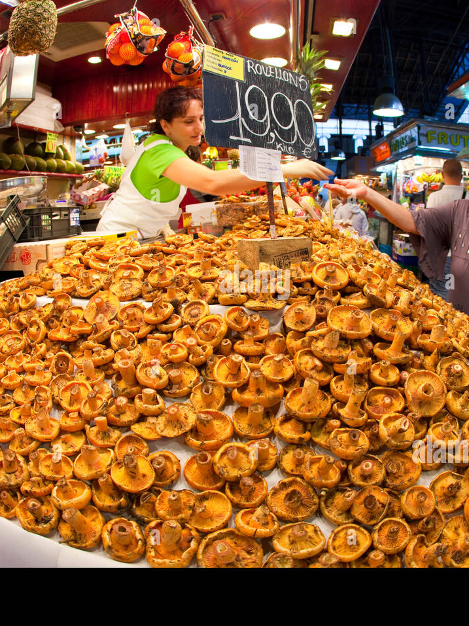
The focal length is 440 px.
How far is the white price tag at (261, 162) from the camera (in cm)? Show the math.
Endpoints: (239, 164), (281, 164)
Actual size ~ 17.4 cm
Size in the image = 281 - 239 = 42 px
Depth = focal length * actual size / size in the image = 440 * 17.4 / 42 = 182.3 cm
